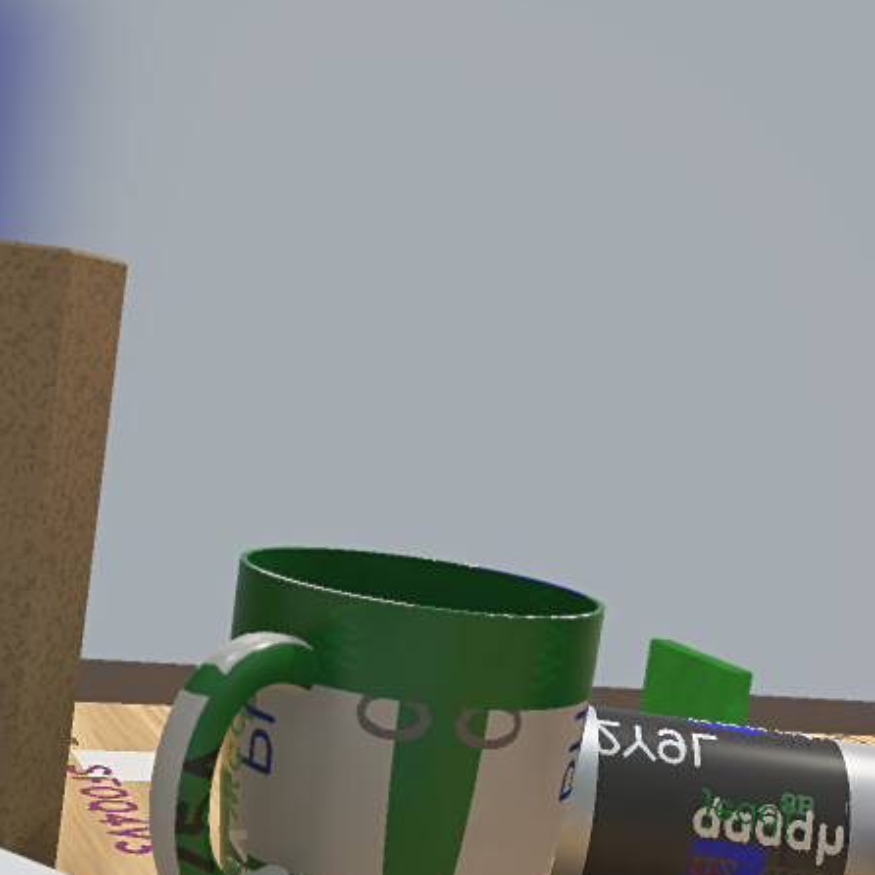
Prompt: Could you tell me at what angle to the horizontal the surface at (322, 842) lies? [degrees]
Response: 84 deg

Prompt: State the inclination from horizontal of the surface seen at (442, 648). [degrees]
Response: 90 deg

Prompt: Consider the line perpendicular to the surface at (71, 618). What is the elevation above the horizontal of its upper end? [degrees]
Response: 0 deg

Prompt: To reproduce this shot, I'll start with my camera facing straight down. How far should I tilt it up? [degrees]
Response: 88 deg

